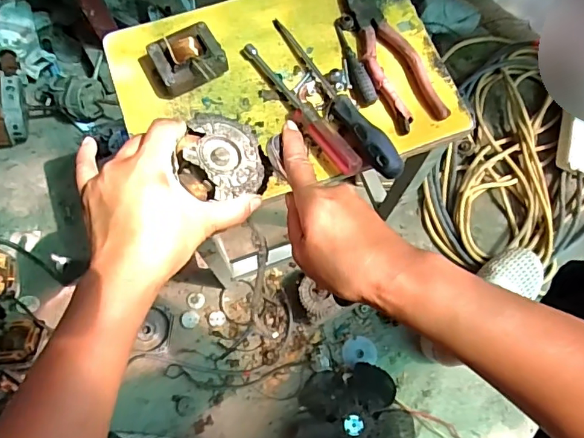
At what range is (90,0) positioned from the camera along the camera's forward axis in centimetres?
83.7

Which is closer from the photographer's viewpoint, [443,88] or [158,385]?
[443,88]

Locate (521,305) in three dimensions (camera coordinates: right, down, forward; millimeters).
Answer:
(145, 55, 303)

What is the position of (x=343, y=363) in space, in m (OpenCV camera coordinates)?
(0.088, 0.247, 0.821)

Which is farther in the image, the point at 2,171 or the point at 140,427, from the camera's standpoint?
the point at 2,171

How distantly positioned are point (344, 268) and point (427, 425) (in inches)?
23.19

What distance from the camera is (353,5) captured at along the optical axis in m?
0.513

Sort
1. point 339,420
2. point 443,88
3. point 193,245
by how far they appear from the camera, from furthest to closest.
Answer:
point 339,420 > point 443,88 > point 193,245

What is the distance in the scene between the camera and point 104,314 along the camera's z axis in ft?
0.983

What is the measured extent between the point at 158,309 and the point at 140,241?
1.791 feet

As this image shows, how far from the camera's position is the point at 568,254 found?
870 mm

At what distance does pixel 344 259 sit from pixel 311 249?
2.6 centimetres

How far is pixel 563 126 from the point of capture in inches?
35.98

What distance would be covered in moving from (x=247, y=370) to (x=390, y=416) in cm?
24.8

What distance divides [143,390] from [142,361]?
0.047 metres

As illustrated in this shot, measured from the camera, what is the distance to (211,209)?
37.2 cm

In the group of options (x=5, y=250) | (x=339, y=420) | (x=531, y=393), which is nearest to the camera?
(x=531, y=393)

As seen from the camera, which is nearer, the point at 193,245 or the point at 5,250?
the point at 193,245

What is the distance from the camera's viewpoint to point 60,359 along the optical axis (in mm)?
287

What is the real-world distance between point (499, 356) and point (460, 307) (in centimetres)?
3.6

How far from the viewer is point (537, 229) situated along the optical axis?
89.1 centimetres

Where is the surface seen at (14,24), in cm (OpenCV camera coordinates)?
(-50.4, -35.4, 87.5)

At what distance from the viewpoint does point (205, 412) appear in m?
0.811
